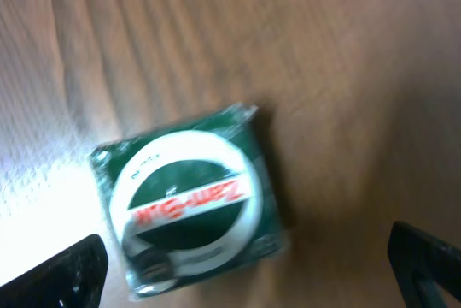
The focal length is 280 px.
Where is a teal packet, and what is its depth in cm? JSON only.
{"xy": [188, 196], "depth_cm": 11.0}
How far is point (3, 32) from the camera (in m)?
0.13
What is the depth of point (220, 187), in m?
0.11
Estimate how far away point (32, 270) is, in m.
0.07
